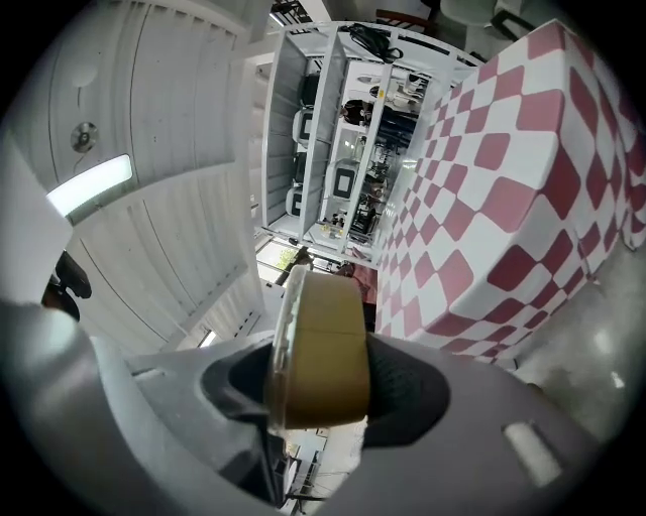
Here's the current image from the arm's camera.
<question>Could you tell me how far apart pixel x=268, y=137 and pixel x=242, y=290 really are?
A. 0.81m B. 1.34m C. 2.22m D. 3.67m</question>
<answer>D. 3.67m</answer>
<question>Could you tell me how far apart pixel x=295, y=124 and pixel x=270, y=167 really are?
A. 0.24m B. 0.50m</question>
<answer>B. 0.50m</answer>
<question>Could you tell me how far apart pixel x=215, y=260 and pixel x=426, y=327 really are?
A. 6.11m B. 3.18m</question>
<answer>B. 3.18m</answer>
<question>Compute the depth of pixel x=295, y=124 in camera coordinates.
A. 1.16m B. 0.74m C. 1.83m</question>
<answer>A. 1.16m</answer>
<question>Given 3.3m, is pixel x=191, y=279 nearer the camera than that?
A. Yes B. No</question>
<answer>A. Yes</answer>
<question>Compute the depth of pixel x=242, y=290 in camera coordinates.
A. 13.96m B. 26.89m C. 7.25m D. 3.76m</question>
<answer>D. 3.76m</answer>
